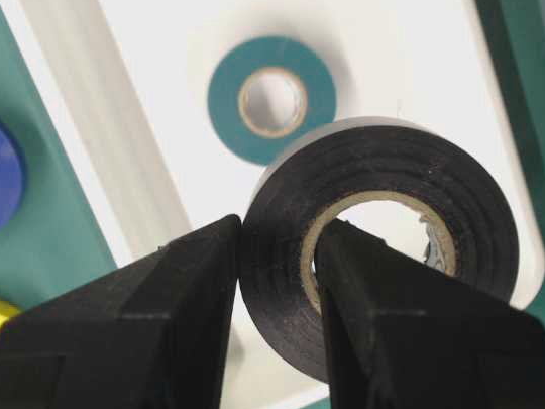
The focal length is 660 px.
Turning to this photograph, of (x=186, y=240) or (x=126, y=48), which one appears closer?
(x=186, y=240)

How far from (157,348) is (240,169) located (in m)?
0.289

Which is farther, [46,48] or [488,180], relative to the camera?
[46,48]

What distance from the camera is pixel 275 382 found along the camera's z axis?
360 millimetres

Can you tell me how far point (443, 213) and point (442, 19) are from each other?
9.25 inches

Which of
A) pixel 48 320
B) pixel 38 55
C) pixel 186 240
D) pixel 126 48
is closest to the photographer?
pixel 48 320

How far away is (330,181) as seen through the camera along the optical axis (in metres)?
0.139

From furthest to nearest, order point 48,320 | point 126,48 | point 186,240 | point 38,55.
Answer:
1. point 126,48
2. point 38,55
3. point 186,240
4. point 48,320

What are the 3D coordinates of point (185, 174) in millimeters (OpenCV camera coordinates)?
(-49, -17, 367)

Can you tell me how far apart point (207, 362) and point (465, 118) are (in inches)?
10.97

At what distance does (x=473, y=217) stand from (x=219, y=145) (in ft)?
0.786

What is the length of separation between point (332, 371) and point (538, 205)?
0.321 m

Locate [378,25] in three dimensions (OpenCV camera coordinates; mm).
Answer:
(60, -100, 367)

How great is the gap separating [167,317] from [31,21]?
0.860ft

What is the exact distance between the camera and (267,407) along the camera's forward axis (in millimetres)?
348

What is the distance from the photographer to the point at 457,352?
79 mm

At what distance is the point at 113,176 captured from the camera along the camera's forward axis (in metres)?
0.341

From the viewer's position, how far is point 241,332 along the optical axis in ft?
1.282

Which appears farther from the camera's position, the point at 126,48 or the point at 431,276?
the point at 126,48

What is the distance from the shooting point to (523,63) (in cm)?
38.1

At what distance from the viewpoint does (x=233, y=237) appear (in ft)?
0.468

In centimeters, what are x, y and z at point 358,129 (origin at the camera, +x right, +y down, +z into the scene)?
(1.8, -1.6, 13.8)

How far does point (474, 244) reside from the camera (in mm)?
142
